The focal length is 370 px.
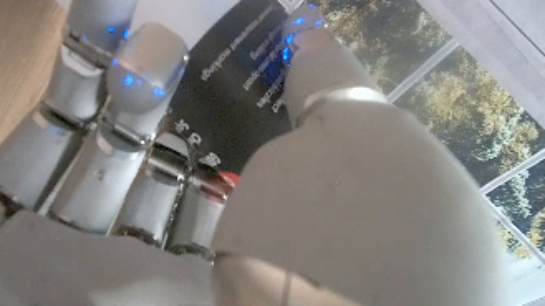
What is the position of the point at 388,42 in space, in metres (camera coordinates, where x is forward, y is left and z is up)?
(0.575, -0.159, 0.149)

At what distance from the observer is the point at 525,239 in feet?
2.176

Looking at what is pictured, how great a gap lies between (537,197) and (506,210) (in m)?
0.042

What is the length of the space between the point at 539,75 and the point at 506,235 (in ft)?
0.786

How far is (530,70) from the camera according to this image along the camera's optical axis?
1.851 ft

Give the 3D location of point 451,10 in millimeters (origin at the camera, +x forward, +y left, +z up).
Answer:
(548, -230, 177)

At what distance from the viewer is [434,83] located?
59.0 cm

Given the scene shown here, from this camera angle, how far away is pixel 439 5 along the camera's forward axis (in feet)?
1.800

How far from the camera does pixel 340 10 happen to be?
567mm

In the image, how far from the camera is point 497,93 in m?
0.584

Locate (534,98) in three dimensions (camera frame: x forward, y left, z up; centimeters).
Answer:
(57.9, -34.3, 6.9)

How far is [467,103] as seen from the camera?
23.44 inches

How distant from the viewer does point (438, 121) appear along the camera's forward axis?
0.612m

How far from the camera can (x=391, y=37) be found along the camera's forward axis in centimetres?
57.2
